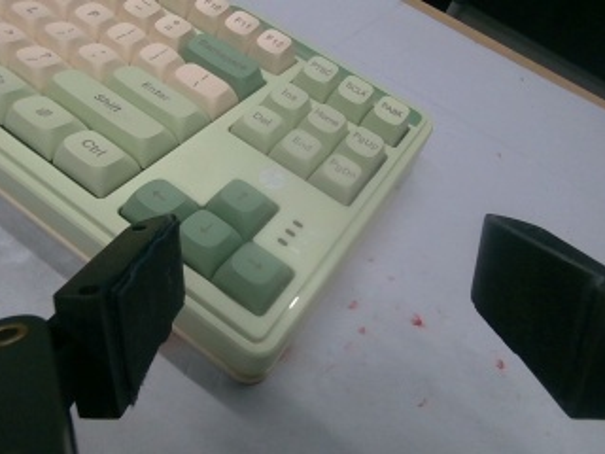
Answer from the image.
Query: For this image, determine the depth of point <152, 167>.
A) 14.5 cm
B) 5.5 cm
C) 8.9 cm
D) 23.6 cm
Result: A)
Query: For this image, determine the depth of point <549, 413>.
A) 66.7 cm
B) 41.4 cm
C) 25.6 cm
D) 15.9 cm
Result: D)
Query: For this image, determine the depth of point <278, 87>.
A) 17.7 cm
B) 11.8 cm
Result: A)
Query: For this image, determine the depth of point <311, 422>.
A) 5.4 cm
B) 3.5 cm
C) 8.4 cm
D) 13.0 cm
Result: D)
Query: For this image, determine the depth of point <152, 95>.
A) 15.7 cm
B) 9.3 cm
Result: A)
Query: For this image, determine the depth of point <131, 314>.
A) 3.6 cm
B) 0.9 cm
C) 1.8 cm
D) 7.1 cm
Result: D)
